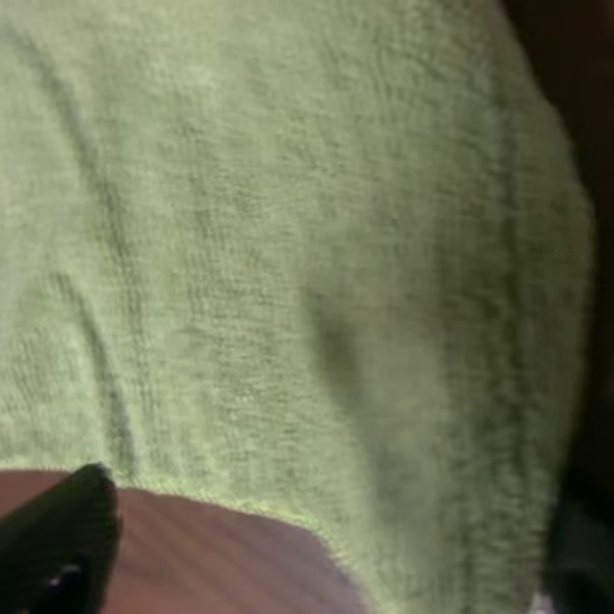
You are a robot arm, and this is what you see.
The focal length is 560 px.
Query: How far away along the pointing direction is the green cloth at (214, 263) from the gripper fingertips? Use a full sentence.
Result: The gripper's remaining advance to be level with the green cloth is 49 millimeters.
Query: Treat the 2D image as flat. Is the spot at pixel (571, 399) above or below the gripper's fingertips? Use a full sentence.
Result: The spot at pixel (571, 399) appears above the gripper's fingertips in the 2D image.
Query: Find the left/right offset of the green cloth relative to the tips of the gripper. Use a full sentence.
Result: I need to move sideways to line up with the green cloth, and the move is 24 millimeters left.
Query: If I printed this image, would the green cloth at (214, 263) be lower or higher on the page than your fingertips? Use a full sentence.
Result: The green cloth at (214, 263) is higher in the image.
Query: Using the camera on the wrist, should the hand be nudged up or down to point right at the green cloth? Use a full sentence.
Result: In the wrist camera frame, the gripper points at the green cloth by going up.
